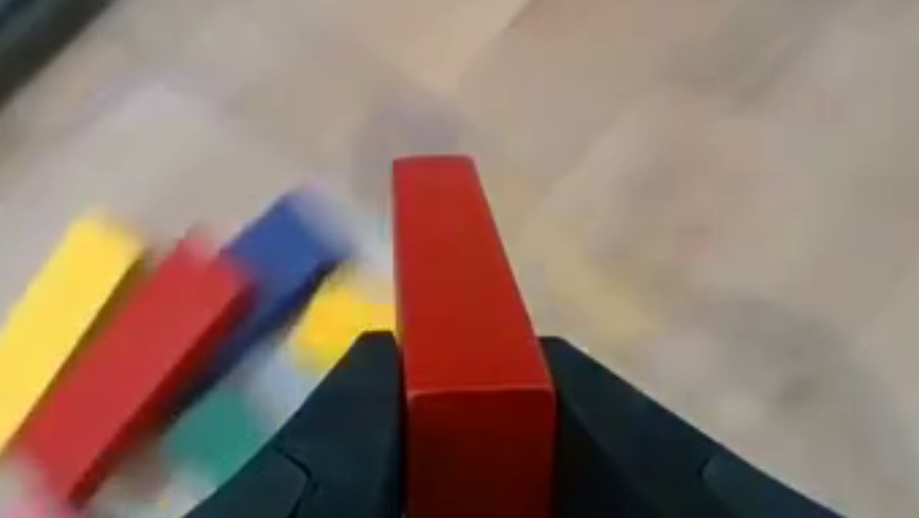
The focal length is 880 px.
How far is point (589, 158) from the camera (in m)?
0.27
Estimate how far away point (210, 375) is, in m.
0.25
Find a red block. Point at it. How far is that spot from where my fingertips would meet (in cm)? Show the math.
Where the fingertips would meet: at (460, 389), depth ~ 11.0 cm
Red block: at (483, 408), depth ~ 8.3 cm
Forward = object depth - fingertip depth = 8.3 - 11.0 = -2.7 cm
Right of the fingertips ~ 0.0 cm
Down from the fingertips ~ -0.3 cm
Distance = sqrt(forward**2 + right**2 + down**2) = sqrt((-2.7)**2 + 0.0**2 + (-0.3)**2) = 2.7 cm
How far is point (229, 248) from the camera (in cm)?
25.6
